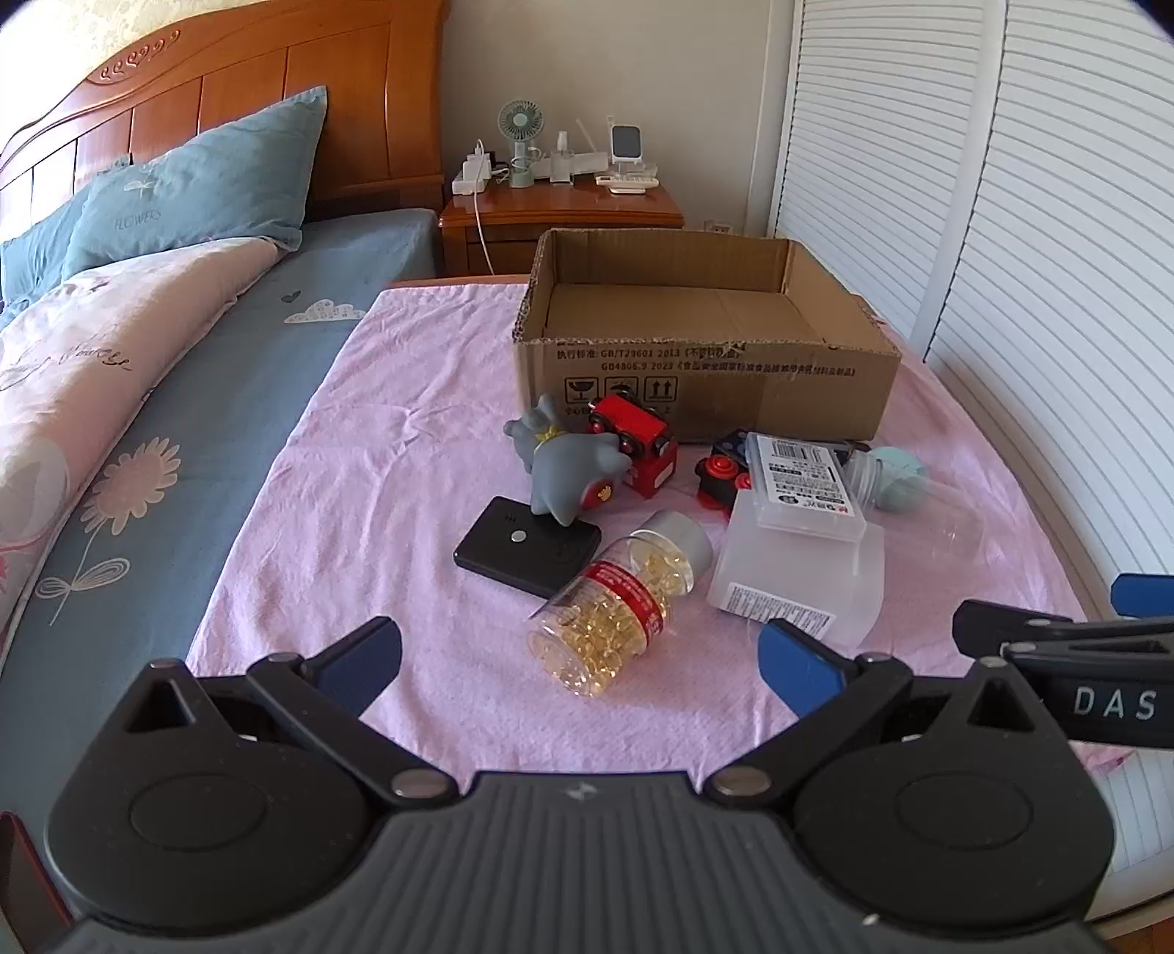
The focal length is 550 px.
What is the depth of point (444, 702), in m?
0.234
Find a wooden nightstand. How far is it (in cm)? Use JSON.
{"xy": [515, 216], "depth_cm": 94.8}
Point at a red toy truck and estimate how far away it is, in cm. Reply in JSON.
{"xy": [646, 439], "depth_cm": 30.0}
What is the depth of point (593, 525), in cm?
30.2
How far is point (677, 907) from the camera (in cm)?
4.0
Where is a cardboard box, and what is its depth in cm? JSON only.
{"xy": [752, 326], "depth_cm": 46.2}
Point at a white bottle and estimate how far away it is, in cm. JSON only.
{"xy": [560, 160], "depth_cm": 107.3}
